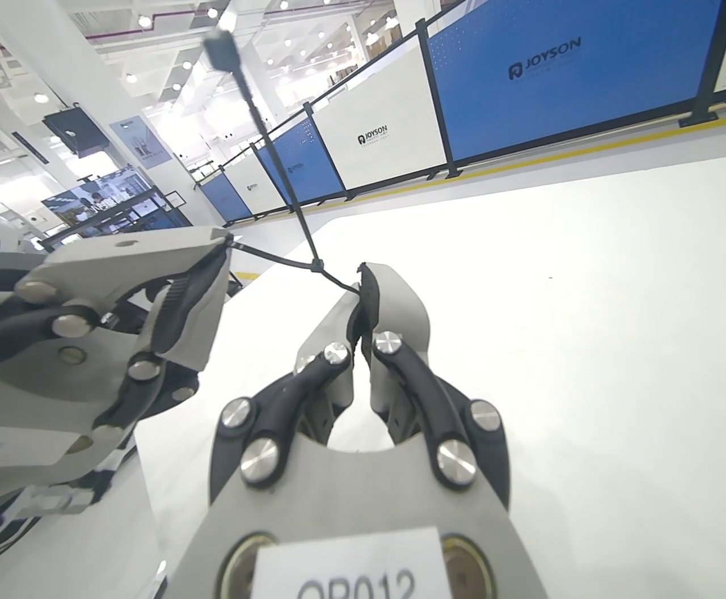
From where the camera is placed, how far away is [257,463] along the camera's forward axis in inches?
2.18

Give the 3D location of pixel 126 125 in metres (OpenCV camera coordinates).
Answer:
(-2.725, -1.670, 2.697)

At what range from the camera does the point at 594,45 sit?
3.459ft

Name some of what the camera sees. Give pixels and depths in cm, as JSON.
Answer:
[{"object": "tabletop", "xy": [568, 340], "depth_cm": 20.3}]

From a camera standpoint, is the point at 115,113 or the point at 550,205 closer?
the point at 550,205

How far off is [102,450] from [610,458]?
25.1 cm

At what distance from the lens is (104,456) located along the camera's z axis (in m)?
0.105

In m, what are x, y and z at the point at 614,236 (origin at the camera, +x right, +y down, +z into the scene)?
(0.245, -0.047, 0.265)

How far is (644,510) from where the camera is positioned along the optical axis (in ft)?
0.410

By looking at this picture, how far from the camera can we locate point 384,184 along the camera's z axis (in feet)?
7.297

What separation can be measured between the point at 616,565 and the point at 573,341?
0.419ft

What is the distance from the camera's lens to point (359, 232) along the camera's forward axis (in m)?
0.525

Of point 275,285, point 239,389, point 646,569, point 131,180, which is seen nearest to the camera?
point 646,569

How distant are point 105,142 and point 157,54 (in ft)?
5.755

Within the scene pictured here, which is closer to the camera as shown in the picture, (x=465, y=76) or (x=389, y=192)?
(x=465, y=76)

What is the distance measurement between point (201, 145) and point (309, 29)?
2672 mm

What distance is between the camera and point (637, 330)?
18.8cm

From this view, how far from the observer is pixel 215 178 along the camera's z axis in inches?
132.47
